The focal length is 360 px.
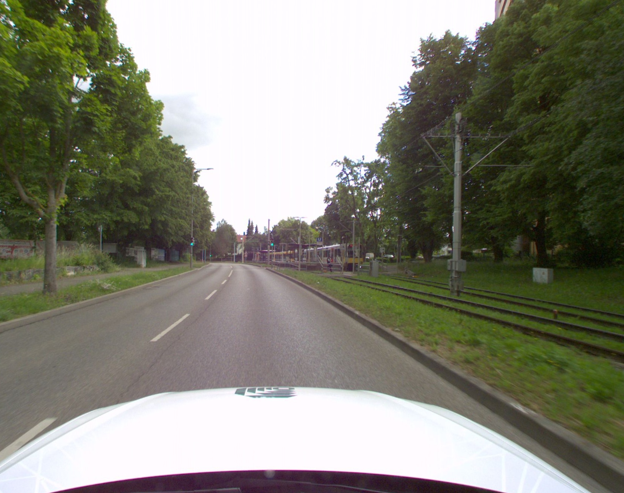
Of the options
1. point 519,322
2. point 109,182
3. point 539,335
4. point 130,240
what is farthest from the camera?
point 130,240

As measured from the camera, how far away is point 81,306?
31.0 ft

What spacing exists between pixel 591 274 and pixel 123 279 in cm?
2344

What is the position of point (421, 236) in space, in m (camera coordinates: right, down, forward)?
(10.39, -0.96, 38.01)

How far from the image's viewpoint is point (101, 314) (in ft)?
27.9

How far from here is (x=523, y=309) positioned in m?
13.2

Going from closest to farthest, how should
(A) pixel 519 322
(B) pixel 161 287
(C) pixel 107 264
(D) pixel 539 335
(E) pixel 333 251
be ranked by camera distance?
(D) pixel 539 335
(A) pixel 519 322
(B) pixel 161 287
(C) pixel 107 264
(E) pixel 333 251

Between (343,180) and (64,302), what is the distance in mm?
56100

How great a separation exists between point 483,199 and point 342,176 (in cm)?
3761

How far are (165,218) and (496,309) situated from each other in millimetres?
24045

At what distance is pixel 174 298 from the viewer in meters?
11.9

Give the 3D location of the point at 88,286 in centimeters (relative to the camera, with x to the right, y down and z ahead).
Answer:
(-807, 140, 1202)

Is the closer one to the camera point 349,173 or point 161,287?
point 161,287

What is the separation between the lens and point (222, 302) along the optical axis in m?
11.2

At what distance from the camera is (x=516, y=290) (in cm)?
1974

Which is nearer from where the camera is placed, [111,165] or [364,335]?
[364,335]

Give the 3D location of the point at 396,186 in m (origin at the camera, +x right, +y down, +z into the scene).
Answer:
(8.83, -6.49, 42.04)

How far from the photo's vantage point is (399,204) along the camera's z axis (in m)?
39.6

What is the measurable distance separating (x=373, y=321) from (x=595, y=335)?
5.44 m

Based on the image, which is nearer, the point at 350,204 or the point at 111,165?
the point at 111,165

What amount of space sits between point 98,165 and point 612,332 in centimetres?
1556

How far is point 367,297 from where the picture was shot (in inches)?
412

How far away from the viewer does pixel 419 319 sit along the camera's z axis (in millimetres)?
7462
